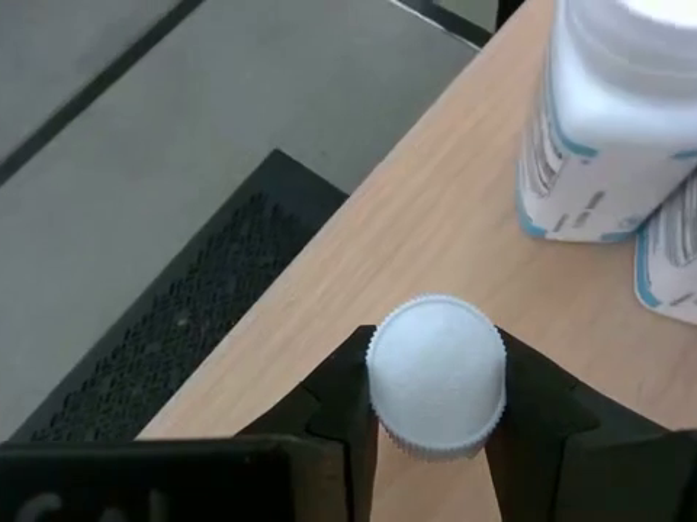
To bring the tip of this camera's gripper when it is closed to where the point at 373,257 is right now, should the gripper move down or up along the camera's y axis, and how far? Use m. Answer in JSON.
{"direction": "up", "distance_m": 0.022}

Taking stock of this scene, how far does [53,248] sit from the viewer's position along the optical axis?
1.299 m

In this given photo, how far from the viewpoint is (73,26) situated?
1.582 m

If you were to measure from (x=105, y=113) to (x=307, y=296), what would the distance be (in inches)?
60.00

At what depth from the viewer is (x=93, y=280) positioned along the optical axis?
124.9cm

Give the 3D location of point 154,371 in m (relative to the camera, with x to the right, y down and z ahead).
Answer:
(-0.246, 0.142, 0.612)

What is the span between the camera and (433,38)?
4.439ft

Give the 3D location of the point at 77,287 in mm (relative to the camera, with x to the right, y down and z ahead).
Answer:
(-697, 70, 1250)

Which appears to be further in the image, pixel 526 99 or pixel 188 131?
pixel 188 131

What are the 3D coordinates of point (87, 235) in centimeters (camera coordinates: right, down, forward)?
(-69.5, -6.7, 129.6)

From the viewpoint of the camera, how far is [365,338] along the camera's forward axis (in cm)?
9.8

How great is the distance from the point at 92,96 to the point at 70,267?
55.3 cm

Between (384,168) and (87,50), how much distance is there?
5.652ft

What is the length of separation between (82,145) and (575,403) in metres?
1.600

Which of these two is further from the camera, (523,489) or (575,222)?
(575,222)

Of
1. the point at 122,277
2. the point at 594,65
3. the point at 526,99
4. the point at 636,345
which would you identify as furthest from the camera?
the point at 122,277

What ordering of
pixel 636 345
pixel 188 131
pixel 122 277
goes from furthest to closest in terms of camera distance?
pixel 188 131
pixel 122 277
pixel 636 345

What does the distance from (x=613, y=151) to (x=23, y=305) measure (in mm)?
1468

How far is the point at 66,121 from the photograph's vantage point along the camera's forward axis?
4.748 ft

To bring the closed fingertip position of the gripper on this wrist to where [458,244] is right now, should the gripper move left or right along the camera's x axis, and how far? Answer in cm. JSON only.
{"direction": "right", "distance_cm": 1.9}

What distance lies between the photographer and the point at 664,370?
0.130m

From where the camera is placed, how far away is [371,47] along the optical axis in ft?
4.497

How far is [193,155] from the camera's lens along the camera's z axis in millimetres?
1332

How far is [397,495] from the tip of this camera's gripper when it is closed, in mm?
51

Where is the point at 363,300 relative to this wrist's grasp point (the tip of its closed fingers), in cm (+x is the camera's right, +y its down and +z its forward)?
(-1.2, -0.7, 4.4)

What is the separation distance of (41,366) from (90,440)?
74.5 centimetres
